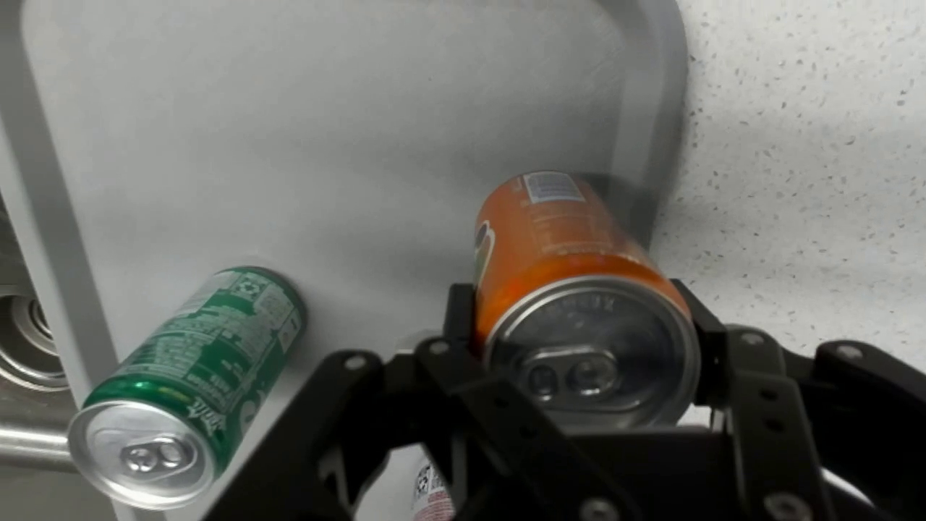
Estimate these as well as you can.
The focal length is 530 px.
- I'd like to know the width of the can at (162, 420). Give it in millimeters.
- 55 mm
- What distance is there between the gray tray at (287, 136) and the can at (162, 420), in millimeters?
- 131 mm
